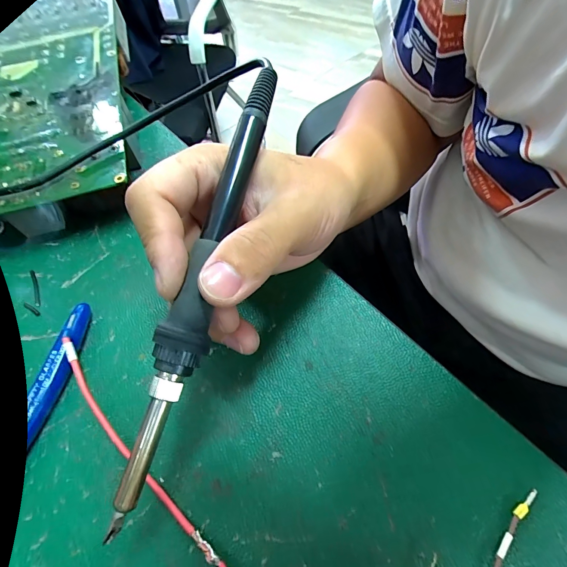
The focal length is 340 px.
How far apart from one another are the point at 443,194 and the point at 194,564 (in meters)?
0.362

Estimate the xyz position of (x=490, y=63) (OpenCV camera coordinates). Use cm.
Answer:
(12.1, -12.9, 19.8)

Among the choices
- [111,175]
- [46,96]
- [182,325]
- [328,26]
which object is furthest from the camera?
[328,26]

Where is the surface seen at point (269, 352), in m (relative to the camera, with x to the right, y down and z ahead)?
(-0.008, 0.039, 0.190)

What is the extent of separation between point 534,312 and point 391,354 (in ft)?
0.497

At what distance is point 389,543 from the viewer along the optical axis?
145mm

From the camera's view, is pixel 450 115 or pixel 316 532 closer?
pixel 316 532

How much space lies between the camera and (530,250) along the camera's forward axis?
0.274 meters

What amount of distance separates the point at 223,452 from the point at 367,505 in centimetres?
7.1

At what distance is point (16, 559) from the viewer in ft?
0.494

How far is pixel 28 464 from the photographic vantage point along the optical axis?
169mm

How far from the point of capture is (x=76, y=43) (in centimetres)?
31.8

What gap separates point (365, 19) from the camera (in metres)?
2.009

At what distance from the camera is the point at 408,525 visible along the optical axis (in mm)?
148

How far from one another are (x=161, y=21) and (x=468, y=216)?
4.322 ft

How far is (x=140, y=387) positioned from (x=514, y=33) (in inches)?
10.98

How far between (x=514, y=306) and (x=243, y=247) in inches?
9.77

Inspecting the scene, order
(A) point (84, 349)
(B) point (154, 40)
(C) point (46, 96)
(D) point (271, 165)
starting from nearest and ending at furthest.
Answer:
1. (D) point (271, 165)
2. (A) point (84, 349)
3. (C) point (46, 96)
4. (B) point (154, 40)

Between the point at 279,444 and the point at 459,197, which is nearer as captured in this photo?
the point at 279,444

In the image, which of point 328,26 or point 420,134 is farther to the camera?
point 328,26

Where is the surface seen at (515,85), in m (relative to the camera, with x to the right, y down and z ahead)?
(0.132, -0.113, 0.193)

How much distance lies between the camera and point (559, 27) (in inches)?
6.59

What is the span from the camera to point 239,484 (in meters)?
0.159
